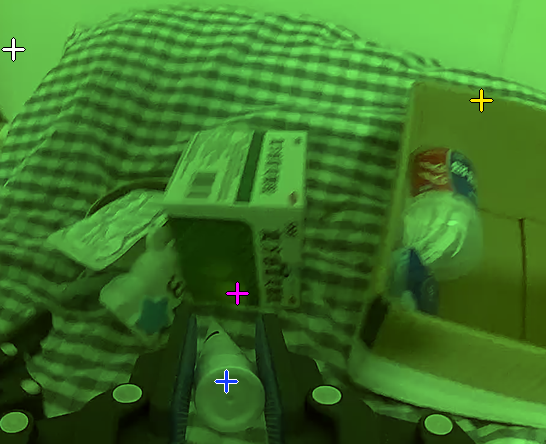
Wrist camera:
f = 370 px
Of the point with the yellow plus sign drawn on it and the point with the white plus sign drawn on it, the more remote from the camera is the point with the white plus sign drawn on it.
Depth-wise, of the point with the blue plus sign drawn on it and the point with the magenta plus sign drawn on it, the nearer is the point with the blue plus sign drawn on it.
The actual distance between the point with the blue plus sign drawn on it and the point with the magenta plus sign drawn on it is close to 151 mm.
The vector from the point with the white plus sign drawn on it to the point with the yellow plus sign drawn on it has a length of 672 mm.
